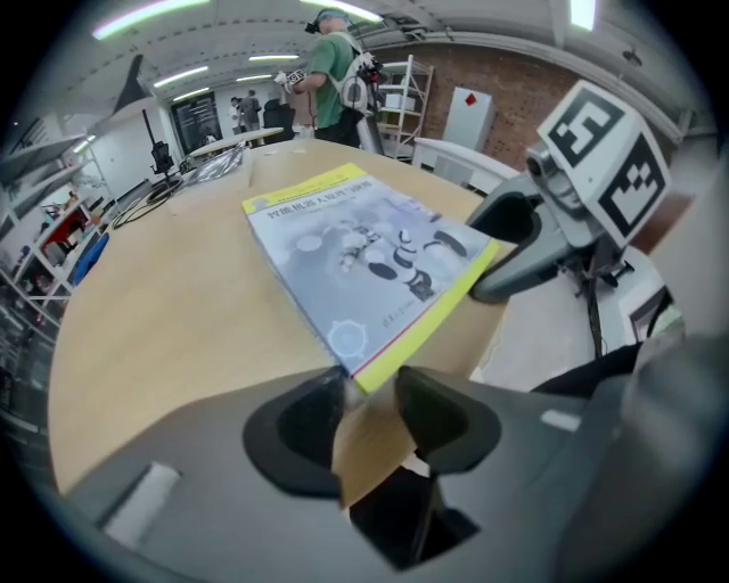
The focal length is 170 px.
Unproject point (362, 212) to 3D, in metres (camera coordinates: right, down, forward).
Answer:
(-0.004, -0.076, 0.172)

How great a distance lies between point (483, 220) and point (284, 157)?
52.4cm

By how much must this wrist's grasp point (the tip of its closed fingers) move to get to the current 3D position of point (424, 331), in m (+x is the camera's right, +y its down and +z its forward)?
(0.032, -0.021, 0.004)

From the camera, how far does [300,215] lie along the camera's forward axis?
0.479 ft

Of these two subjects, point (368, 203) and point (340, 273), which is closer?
point (340, 273)

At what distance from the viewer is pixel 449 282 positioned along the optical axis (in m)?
0.132

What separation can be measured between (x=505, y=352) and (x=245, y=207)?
4.260 ft

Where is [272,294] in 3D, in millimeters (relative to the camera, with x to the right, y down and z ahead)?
(-76, 8, 129)

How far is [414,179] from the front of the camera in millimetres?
326

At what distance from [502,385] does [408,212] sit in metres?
1.099

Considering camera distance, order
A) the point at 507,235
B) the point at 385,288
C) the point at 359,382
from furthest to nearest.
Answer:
the point at 507,235
the point at 385,288
the point at 359,382

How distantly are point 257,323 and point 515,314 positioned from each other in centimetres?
148.5

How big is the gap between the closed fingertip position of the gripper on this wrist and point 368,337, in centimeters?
2.1

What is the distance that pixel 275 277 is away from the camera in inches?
5.48

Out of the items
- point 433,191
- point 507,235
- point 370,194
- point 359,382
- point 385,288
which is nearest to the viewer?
point 359,382

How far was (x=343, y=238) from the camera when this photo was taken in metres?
0.135

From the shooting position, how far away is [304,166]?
1.101ft

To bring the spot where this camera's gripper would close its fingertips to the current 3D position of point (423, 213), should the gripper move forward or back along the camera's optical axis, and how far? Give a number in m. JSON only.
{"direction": "forward", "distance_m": 0.071}

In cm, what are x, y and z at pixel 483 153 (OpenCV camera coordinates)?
(187.5, -211.9, 203.1)

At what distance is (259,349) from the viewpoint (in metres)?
0.100

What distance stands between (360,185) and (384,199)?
0.168 ft

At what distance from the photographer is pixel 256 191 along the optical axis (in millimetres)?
248

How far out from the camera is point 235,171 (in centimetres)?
24.8

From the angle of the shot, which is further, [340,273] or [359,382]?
[340,273]

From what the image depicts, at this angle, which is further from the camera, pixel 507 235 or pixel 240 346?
pixel 507 235

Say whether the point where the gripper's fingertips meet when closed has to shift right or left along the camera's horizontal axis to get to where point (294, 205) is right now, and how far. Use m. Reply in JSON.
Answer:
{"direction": "left", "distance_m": 0.080}

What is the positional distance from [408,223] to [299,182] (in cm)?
23.1
